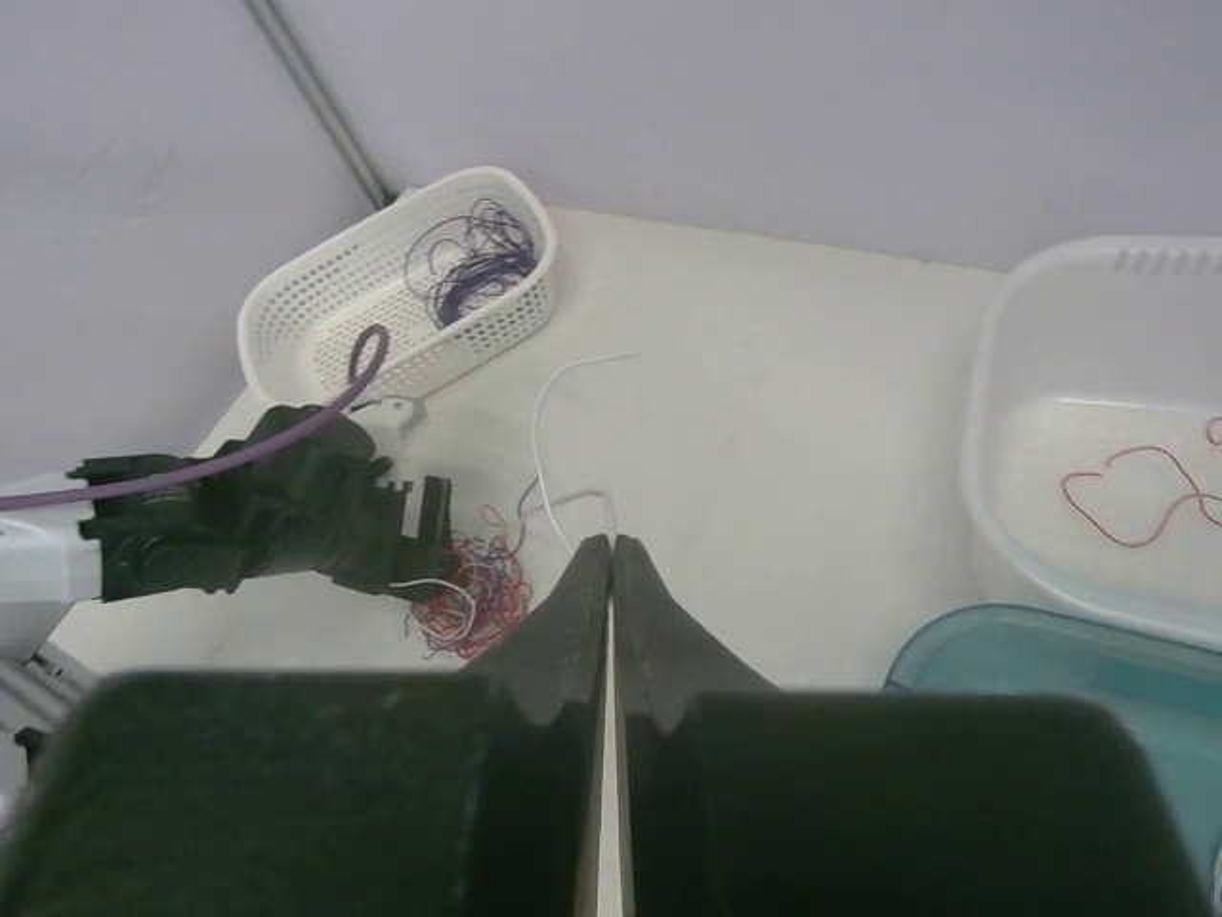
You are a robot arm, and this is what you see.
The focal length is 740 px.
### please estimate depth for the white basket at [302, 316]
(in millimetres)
Roughly 908 millimetres from the viewpoint.

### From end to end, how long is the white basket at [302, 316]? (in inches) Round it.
14 inches, roughly.

